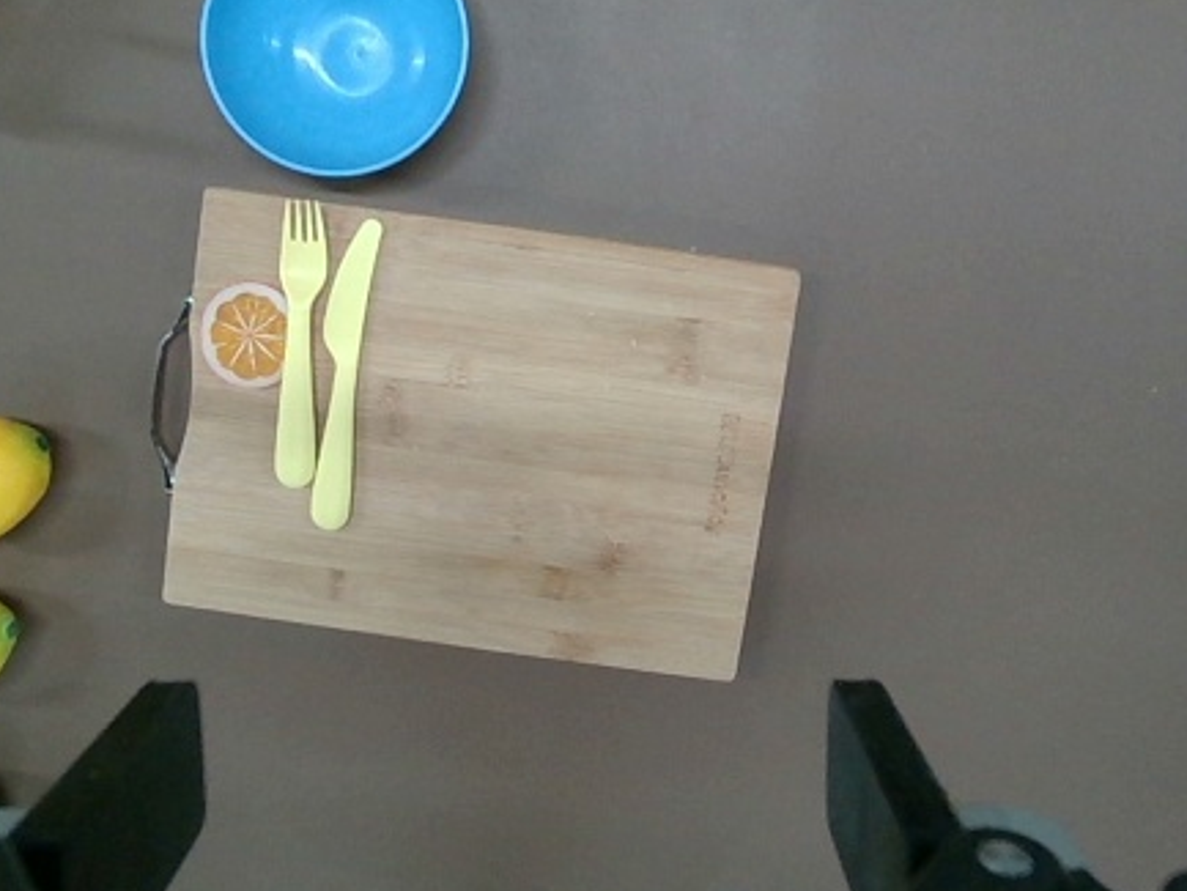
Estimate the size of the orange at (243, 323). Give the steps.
True size ≈ 5.6 cm
Opposite edges: (243, 283), (243, 385)
Size in pixels = 385 − 283 = 102 px
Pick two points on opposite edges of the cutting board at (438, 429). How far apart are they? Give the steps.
True size ≈ 32.3 cm
Opposite edges: (192, 395), (765, 476)
Size in pixels = √((765 − 192)² + (476 − 395)²) = 579 px
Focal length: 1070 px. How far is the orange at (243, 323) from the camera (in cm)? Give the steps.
Distance from the camera = focal length × true size ÷ size in pixels = 1070 × 5.6 ÷ 102 = 58.7 cm
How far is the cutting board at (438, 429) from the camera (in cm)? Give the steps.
Distance from the camera = focal length × true size ÷ size in pixels = 1070 × 32.3 ÷ 579 = 59.7 cm
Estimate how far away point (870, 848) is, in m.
0.125
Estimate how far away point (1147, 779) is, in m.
0.622
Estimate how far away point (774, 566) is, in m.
0.612
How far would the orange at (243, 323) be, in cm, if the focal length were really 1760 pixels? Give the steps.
Distance from the camera = focal length × true size ÷ size in pixels = 1760 × 5.6 ÷ 102 = 96.6 cm
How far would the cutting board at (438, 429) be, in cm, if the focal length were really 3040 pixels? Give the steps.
Distance from the camera = focal length × true size ÷ size in pixels = 3040 × 32.3 ÷ 579 = 169.6 cm
